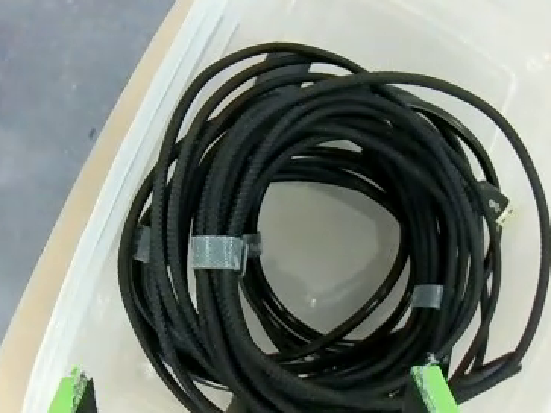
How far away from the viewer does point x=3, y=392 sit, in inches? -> around 11.3 in
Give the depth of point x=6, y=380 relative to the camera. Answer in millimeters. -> around 288 mm
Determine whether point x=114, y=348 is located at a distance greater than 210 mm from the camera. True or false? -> true
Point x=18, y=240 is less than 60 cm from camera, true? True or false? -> false
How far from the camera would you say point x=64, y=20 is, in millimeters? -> around 1127 mm
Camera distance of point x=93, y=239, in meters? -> around 0.174 m
